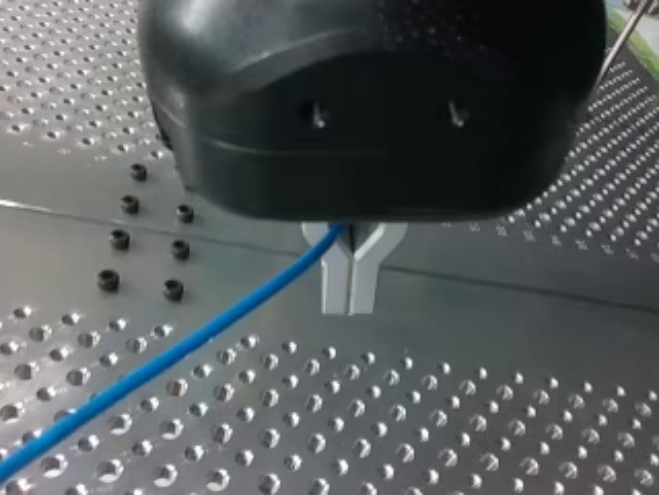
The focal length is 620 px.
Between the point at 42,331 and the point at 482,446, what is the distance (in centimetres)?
20.2

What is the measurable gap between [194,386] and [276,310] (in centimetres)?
6.3

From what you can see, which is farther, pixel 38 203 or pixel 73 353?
pixel 38 203

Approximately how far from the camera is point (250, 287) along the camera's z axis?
319 mm

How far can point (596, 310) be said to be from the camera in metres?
0.386

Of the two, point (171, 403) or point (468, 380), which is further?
point (468, 380)

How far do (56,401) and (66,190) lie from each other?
0.444 ft

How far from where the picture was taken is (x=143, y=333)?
27.9cm

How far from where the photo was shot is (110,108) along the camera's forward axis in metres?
0.406

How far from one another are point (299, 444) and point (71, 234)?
157 mm

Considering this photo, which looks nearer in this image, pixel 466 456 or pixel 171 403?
pixel 171 403

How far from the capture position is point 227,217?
0.356 meters

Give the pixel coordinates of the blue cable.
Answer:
(169,357)

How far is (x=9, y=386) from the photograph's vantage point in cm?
24.1

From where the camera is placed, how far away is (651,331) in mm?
386

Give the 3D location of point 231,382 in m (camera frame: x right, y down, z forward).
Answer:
(-0.043, 0.059, 0.272)

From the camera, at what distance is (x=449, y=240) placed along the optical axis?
0.399 metres

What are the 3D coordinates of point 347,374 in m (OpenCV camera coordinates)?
(0.008, 0.060, 0.297)
